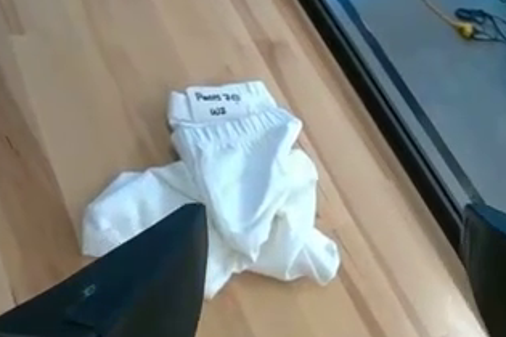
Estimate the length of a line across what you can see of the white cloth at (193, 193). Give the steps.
Physical size ≈ 17.6 cm
Edges: (90, 205), (317, 179)
Apparent size = √((317 - 90)² + (205 - 179)²) = 228 px
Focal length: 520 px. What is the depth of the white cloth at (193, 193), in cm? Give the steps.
Depth = focal length · physical size / apparent size = 520 · 17.6 / 228 = 40.1 cm
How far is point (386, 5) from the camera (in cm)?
253.5
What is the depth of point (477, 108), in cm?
240.3
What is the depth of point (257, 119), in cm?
44.2
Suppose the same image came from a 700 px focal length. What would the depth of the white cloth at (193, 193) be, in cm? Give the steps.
Depth = focal length · physical size / apparent size = 700 · 17.6 / 228 = 54.0 cm
